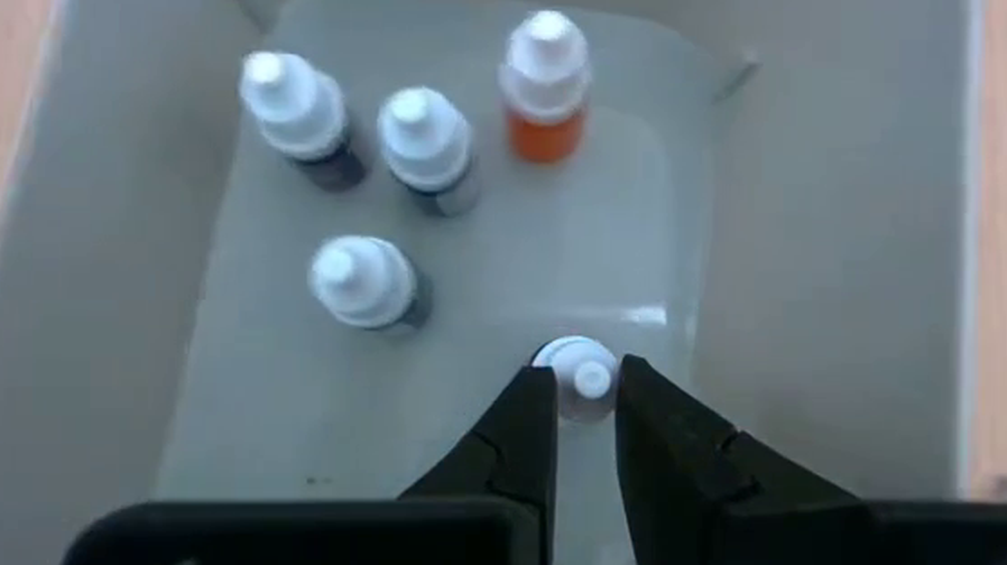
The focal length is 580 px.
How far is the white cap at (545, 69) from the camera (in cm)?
11.1
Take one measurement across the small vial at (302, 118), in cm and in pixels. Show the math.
Real size ≈ 1.8 cm
Edge pixels: (274, 148), (336, 85)
Size in pixels = √((336 − 274)² + (148 − 85)²) = 88 px
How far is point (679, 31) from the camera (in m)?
0.152
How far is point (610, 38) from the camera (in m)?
0.152
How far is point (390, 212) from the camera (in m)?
0.143
